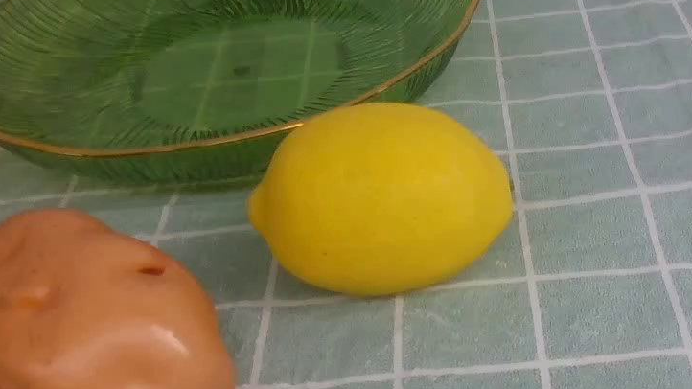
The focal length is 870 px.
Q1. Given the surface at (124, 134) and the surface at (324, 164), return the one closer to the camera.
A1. the surface at (324, 164)

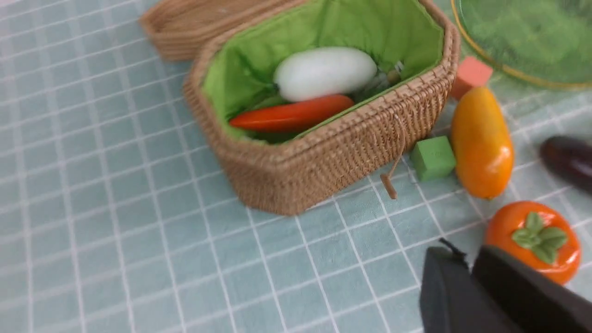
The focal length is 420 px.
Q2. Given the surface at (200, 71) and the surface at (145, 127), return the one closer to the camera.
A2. the surface at (200, 71)

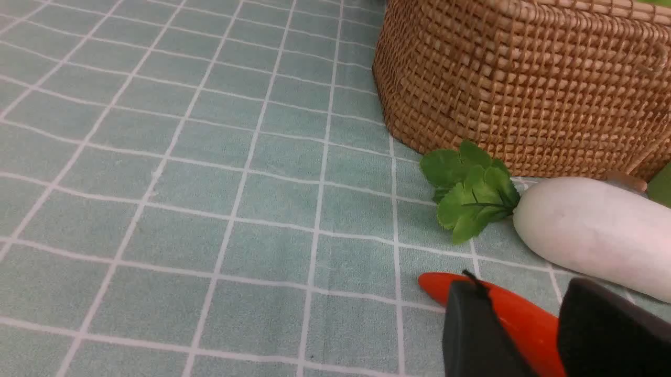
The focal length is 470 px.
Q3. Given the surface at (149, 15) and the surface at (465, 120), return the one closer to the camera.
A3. the surface at (465, 120)

